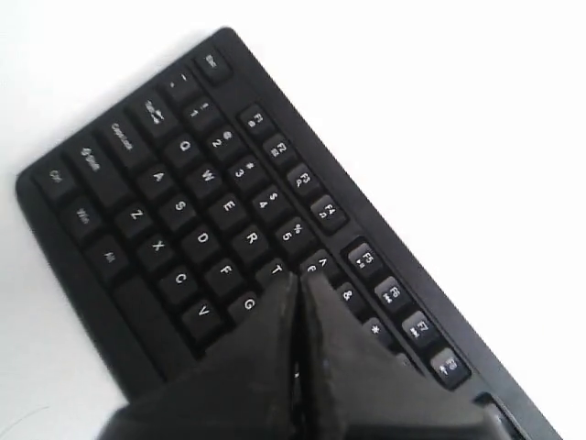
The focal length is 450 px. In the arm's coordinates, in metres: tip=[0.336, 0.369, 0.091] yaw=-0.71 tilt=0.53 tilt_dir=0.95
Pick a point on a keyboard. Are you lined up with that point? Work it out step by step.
Keyboard: at (200, 192)
Spot straight below the gripper: (302, 305)
Offset right in the picture ≈ -0.051 m
Offset up in the picture ≈ 0.054 m
Picture right, in the arm's axes = (cos(yaw), sin(yaw)) = (cos(-0.71), sin(-0.71)) = (0.758, -0.652)
Picture up, in the arm's axes = (-sin(yaw), cos(yaw)) = (0.652, 0.758)
Move = offset right × picture right + offset up × picture up = -0.051 × (0.758, -0.652) + 0.054 × (0.652, 0.758) = (-0.003, 0.074) m
New position = tip + move = (0.336, 0.369) + (-0.003, 0.074) = (0.333, 0.443) m
Length of the move = √((-0.003)² + 0.074²) = 0.074 m
Lined up (within 0.02 m)? 0.074 ≥ 0.02, so no
